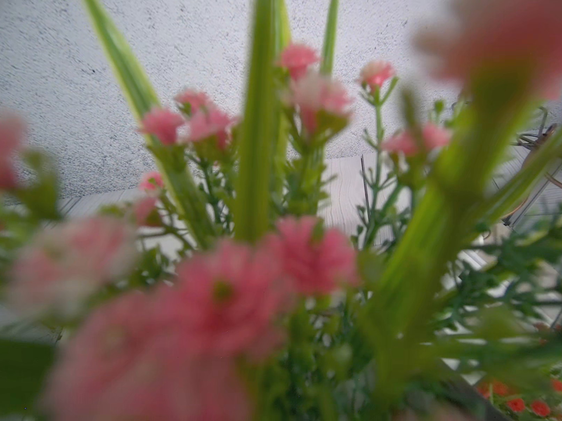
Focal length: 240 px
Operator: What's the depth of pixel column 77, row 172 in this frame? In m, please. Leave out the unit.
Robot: 0.343
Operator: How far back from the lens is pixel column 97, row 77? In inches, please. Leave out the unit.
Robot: 11.1
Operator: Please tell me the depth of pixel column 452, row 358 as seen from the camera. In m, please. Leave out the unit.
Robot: 0.047
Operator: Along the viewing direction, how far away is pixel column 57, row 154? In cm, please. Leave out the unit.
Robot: 32.3
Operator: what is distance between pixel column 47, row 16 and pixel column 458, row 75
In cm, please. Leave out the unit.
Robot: 35.6
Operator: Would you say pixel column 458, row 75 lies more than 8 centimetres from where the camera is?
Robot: no
